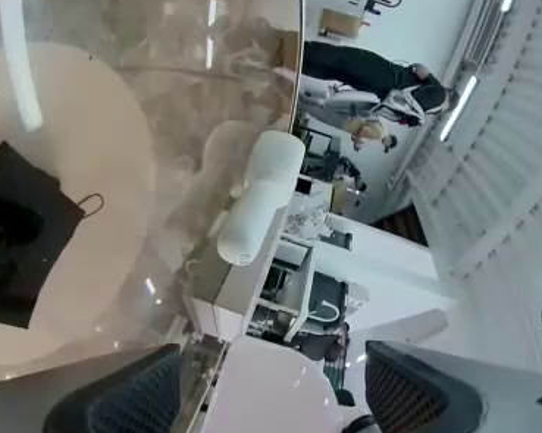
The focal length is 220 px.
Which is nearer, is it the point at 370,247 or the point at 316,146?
the point at 370,247

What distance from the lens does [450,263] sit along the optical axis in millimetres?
2412

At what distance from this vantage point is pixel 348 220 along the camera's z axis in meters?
2.974

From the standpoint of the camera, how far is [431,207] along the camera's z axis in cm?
340.8

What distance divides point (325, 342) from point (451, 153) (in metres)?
3.613

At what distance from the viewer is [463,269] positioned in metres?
2.258

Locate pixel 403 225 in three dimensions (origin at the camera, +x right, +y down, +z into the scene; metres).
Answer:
(2.575, 0.138, 3.926)

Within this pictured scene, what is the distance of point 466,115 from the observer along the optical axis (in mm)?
2897

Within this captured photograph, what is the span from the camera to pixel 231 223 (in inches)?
6.03

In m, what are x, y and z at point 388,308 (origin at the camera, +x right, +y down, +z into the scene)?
(2.258, 1.751, 3.705)

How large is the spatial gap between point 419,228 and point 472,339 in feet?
7.305

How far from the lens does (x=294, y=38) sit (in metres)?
0.225

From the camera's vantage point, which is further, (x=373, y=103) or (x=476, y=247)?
(x=476, y=247)

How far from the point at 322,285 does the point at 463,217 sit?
8.172 feet

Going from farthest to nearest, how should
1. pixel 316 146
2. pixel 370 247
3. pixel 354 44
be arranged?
pixel 316 146
pixel 354 44
pixel 370 247

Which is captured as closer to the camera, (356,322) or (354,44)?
(354,44)

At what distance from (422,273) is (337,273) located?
1.803 metres

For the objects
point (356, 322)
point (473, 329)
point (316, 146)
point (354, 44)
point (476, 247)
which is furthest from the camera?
point (316, 146)

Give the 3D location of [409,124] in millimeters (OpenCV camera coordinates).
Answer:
(1221, -851, 1732)

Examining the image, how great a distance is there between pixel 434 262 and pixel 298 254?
2154 mm

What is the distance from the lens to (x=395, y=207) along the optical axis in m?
4.643

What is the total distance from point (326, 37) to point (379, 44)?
3.340ft

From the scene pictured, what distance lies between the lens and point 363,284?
7.411ft
